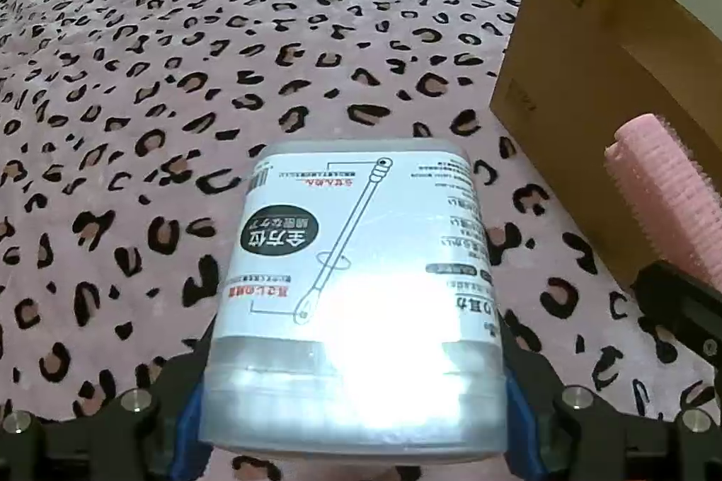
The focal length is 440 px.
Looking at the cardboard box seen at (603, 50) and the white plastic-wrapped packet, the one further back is the cardboard box.
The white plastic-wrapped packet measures 6 cm across.
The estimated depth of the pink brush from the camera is 10 cm.
